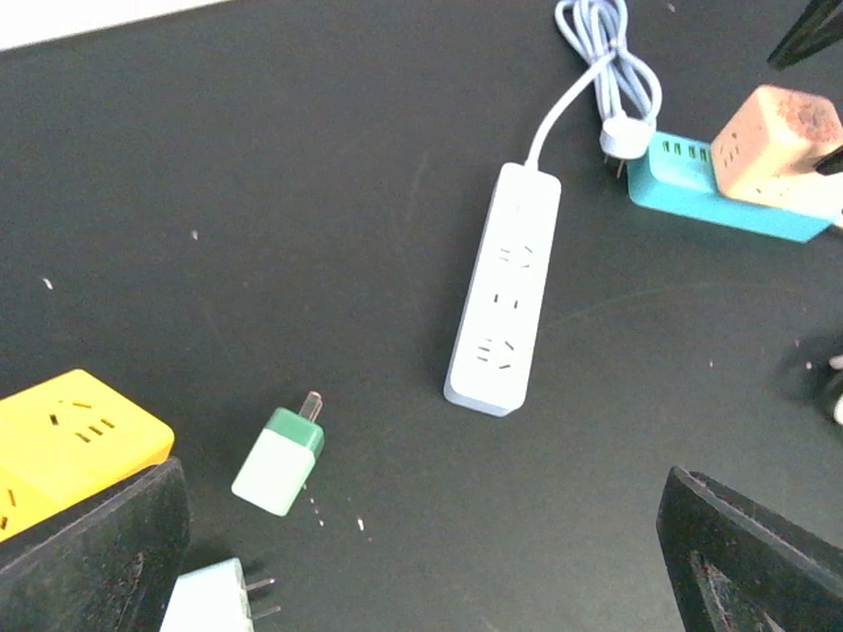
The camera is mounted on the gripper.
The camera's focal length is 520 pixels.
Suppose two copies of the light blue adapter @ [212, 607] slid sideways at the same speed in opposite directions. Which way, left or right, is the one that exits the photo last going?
right
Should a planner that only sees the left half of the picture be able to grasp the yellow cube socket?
yes
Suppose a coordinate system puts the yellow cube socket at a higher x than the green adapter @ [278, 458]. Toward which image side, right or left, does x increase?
left
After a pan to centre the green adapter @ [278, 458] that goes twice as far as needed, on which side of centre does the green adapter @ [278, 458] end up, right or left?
right
